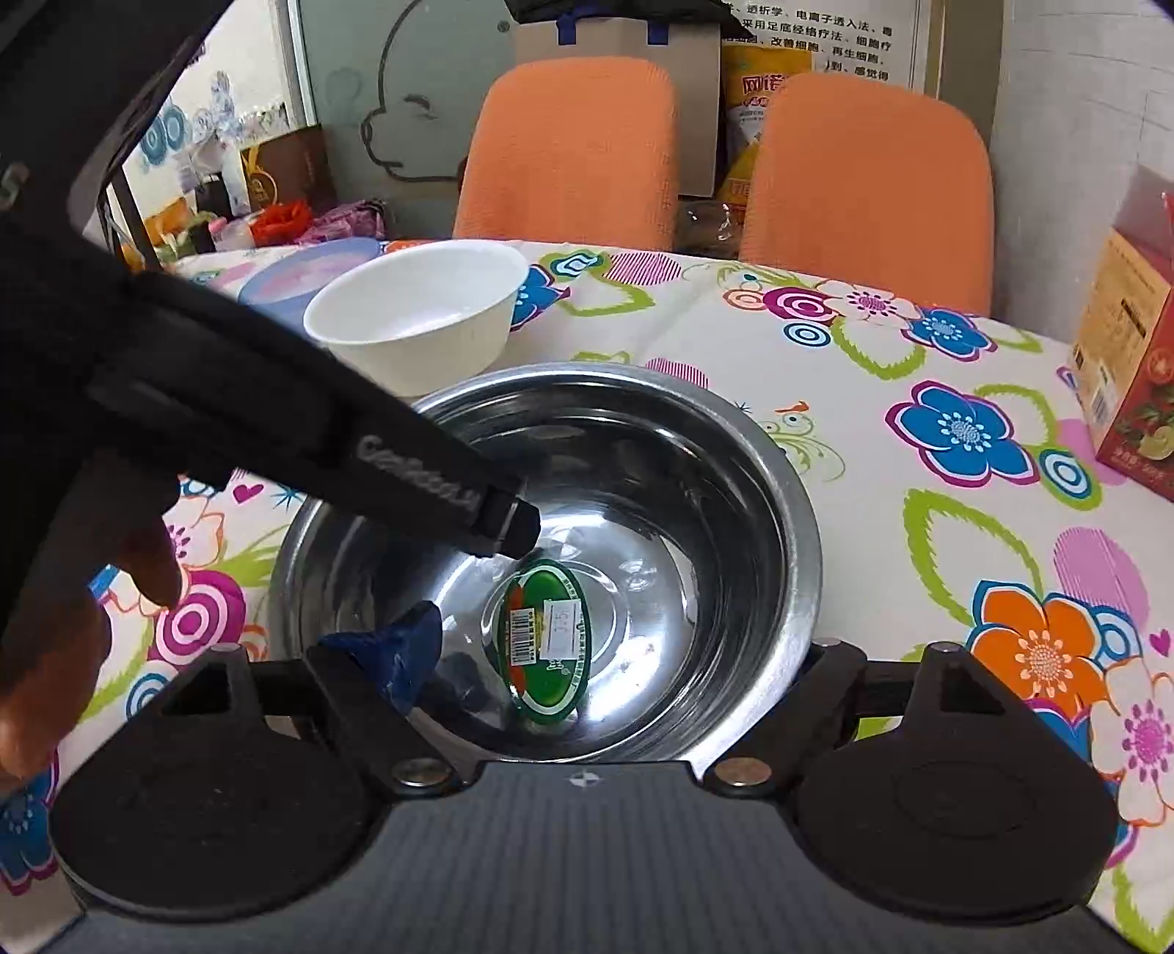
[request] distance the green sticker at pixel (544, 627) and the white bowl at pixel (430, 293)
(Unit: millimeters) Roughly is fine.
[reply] 222mm
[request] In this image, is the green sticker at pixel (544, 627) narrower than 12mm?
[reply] no
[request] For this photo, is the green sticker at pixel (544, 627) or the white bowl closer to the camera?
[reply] the green sticker
